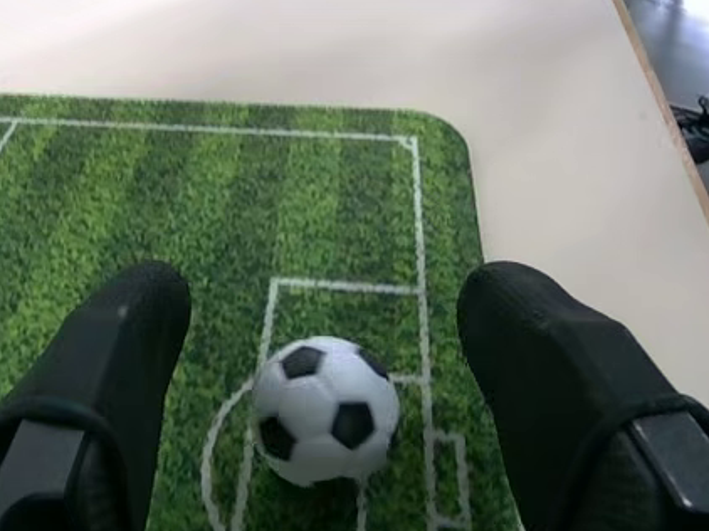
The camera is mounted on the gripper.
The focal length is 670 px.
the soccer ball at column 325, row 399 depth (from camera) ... 9.5 centimetres.
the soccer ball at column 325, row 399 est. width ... 2.1 centimetres.
